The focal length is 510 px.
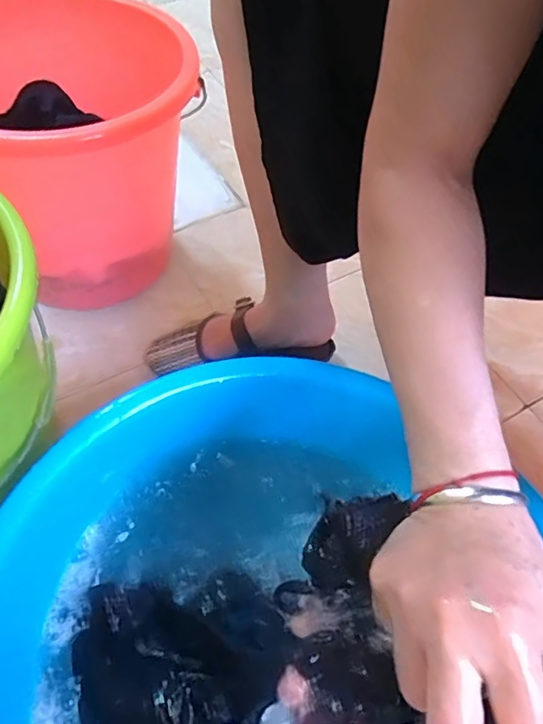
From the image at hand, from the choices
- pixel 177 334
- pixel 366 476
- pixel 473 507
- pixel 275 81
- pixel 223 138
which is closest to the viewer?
pixel 473 507

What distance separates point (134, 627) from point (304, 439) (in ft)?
0.790

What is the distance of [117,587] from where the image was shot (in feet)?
1.575

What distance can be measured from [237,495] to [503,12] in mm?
447

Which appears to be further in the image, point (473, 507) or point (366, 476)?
point (366, 476)

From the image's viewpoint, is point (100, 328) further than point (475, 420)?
Yes

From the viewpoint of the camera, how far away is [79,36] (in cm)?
60.8

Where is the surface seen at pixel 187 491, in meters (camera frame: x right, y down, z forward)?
(-0.087, 0.133, 0.523)

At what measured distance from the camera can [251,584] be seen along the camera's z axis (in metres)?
0.499

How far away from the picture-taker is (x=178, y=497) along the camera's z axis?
20.42 inches

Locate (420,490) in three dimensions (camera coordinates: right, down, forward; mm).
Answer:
(85, 74, 305)

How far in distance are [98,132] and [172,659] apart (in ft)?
1.553

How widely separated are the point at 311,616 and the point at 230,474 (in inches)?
9.63

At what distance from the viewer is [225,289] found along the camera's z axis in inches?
29.24

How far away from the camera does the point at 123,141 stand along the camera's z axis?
0.466m

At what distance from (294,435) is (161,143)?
335 millimetres

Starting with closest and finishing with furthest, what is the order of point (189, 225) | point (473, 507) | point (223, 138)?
point (473, 507) < point (189, 225) < point (223, 138)

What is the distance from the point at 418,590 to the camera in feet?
0.821

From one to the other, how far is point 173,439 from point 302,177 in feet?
0.902

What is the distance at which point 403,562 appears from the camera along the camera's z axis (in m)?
0.267

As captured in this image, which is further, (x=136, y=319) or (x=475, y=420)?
(x=136, y=319)

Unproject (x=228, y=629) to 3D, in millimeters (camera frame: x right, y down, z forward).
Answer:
(-30, 180, 349)

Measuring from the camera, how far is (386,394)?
518 mm
